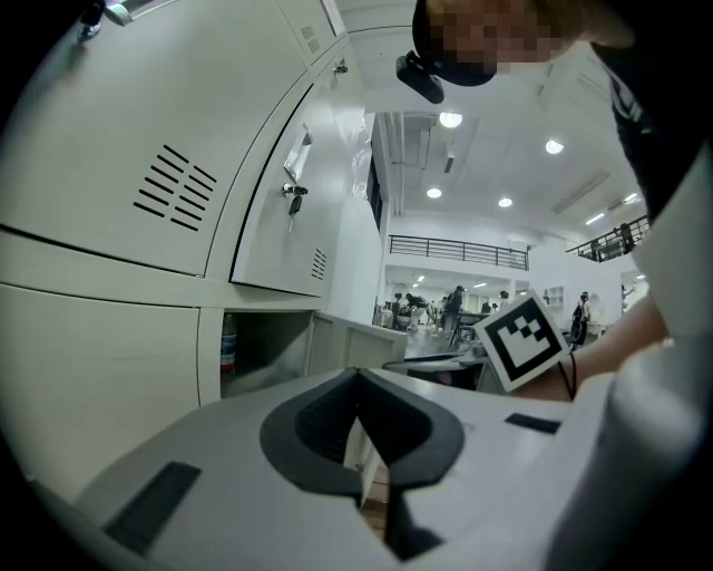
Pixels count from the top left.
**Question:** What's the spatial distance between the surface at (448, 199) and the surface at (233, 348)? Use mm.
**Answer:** 7219 millimeters

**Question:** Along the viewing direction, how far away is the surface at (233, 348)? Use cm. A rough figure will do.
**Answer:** 33 centimeters

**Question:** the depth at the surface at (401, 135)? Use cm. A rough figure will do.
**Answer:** 325 centimeters

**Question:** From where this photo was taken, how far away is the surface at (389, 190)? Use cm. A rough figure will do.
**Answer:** 509 centimeters

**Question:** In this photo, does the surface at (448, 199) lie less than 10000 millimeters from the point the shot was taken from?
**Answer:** Yes

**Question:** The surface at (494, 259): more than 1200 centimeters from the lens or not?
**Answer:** No

